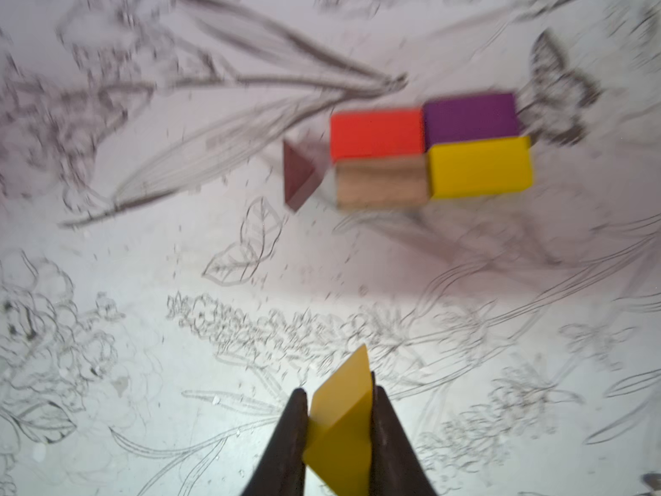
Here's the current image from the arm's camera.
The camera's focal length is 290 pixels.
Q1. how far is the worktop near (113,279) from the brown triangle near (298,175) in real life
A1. 15.6 cm

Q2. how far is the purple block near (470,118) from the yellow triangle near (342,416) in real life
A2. 18.2 cm

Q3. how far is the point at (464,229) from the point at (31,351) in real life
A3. 31.9 cm

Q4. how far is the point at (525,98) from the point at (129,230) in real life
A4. 29.8 cm

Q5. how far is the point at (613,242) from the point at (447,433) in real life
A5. 15.9 cm

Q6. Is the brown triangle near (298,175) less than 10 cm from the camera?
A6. No

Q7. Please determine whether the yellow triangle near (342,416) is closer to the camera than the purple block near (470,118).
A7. Yes

